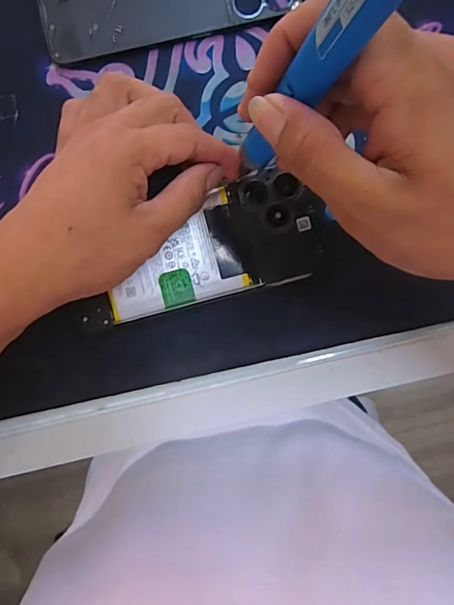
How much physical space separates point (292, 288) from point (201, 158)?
0.102 meters

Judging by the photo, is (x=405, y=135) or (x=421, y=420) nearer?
(x=405, y=135)

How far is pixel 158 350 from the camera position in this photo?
11.89 inches

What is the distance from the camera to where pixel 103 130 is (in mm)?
224

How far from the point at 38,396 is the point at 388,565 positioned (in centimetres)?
21.0

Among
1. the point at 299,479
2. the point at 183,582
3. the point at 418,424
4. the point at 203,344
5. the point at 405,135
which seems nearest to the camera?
the point at 405,135

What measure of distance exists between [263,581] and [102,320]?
0.164 meters

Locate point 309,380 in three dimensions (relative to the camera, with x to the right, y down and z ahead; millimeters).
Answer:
(53, 51, 317)

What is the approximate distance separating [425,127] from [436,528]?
187 millimetres

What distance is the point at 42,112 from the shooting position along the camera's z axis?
28.4 cm

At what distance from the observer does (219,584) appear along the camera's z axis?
21.0cm

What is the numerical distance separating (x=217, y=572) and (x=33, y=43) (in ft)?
1.034

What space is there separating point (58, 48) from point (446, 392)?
1476 mm

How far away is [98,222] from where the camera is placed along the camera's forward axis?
8.63 inches

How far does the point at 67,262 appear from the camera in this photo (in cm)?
21.7

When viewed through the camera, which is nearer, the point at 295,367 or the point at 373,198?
the point at 373,198

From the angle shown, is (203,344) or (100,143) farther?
(203,344)

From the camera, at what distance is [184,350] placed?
304 millimetres

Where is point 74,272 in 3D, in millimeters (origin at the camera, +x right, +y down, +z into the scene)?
(-75, -15, 220)

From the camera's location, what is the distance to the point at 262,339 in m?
0.310

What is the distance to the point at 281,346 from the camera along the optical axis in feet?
1.025

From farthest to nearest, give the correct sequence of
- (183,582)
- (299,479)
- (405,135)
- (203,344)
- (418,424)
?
(418,424)
(203,344)
(299,479)
(183,582)
(405,135)

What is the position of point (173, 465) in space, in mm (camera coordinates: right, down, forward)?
(-36, 104, 303)
